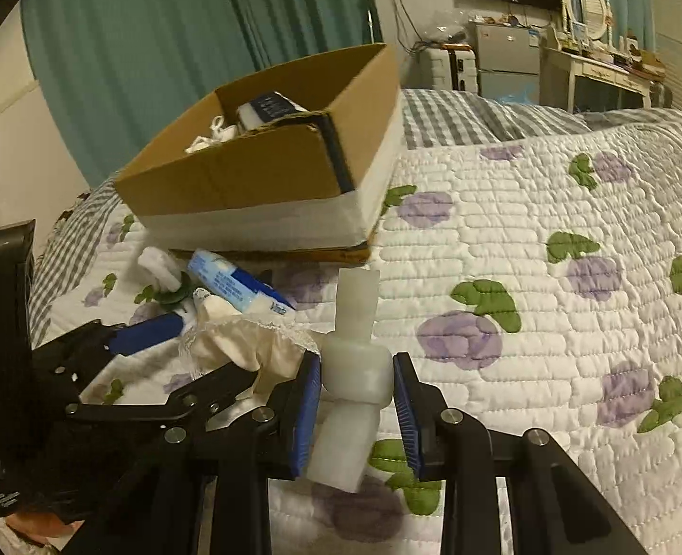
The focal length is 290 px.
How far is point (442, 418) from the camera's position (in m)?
0.074

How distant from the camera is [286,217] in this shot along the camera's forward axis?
0.178 meters

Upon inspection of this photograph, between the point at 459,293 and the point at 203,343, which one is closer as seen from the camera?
the point at 203,343

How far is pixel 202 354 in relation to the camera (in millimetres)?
143

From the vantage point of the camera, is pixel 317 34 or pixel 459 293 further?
pixel 317 34

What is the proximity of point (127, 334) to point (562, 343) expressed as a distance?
0.886ft

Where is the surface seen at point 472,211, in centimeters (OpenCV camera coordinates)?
(10.4, -5.3, 21.4)

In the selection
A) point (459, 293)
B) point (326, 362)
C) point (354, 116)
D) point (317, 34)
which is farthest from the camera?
point (317, 34)

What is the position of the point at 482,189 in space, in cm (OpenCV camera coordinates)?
(12.1, -7.7, 22.5)

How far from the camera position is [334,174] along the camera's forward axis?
0.146 meters

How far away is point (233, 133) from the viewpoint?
0.833 feet

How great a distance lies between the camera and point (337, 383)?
0.367 ft

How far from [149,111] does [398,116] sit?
124.9 cm

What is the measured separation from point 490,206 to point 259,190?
0.176 metres

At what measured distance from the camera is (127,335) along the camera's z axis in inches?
5.94

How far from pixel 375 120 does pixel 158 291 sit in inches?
8.49

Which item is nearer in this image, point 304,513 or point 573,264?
point 304,513

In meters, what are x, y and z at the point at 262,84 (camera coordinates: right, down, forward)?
(-0.092, -0.219, 0.275)

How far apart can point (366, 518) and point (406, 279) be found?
150 mm

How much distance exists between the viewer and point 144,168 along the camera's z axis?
0.224 metres

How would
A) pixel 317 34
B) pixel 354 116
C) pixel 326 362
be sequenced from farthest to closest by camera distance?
pixel 317 34 > pixel 354 116 > pixel 326 362

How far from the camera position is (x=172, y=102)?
103.1cm

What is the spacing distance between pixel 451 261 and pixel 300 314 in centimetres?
11.1
